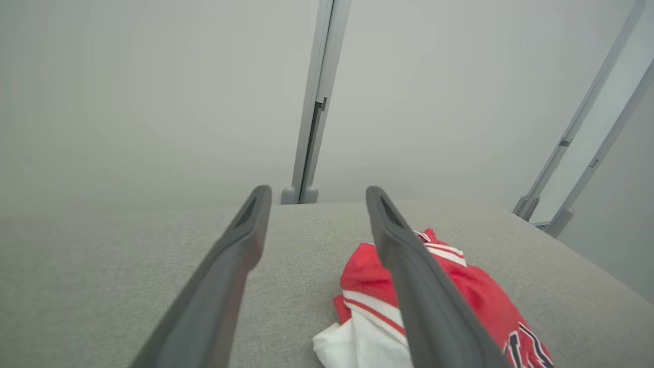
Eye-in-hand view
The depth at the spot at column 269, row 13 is fifty-one centimetres.
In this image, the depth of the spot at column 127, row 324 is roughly twenty centimetres.
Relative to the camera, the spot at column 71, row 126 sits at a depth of forty-nine centimetres.
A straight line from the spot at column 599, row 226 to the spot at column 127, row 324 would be one hundred sixty-seven centimetres long.
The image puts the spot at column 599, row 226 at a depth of one hundred seven centimetres.
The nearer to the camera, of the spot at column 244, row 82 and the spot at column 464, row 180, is the spot at column 244, row 82.
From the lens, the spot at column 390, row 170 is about eighty-one centimetres away.
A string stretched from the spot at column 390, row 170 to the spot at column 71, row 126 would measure eighty-one centimetres.
